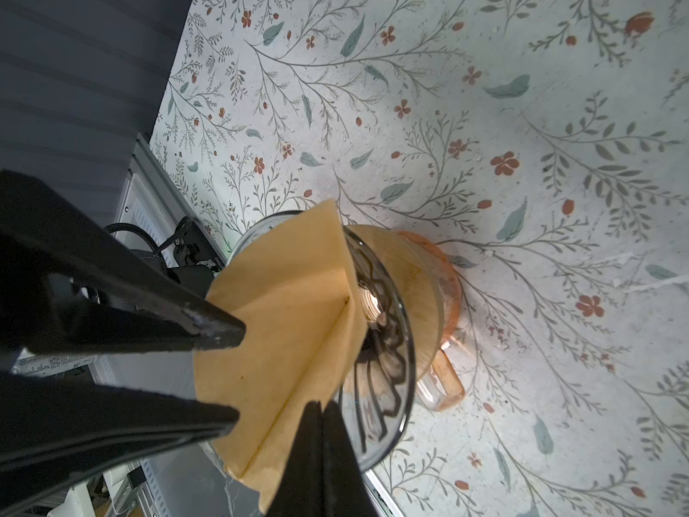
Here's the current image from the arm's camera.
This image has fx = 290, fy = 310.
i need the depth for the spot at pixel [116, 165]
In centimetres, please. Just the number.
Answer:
49.8
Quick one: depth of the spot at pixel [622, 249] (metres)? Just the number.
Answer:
0.194
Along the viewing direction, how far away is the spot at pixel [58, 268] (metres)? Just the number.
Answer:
0.073
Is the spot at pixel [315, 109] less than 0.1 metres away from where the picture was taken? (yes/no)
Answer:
no
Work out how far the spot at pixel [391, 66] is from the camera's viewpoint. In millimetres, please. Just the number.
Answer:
254
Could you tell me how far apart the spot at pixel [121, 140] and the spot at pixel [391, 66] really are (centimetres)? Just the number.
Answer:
48.7
